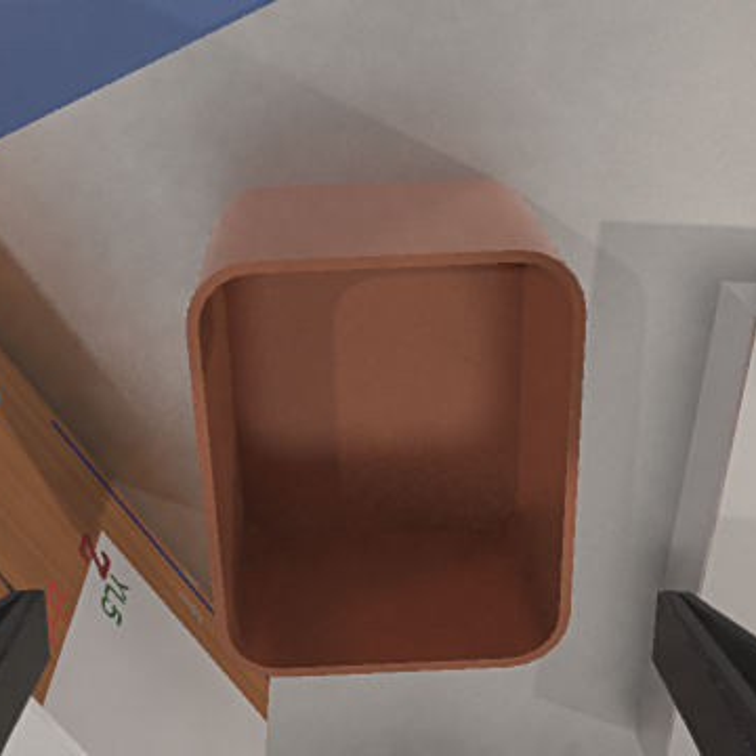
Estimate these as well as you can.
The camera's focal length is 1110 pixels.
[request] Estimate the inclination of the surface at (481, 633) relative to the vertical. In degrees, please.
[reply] 0 deg
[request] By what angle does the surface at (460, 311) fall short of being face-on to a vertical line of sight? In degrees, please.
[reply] 0 deg
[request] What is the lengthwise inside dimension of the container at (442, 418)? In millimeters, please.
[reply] 62 mm
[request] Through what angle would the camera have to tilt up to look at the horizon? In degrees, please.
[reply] 66 deg
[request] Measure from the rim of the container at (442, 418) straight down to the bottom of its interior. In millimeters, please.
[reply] 37 mm
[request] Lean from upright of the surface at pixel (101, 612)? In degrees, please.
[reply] 0 deg
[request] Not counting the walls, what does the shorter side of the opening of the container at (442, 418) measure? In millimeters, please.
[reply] 49 mm
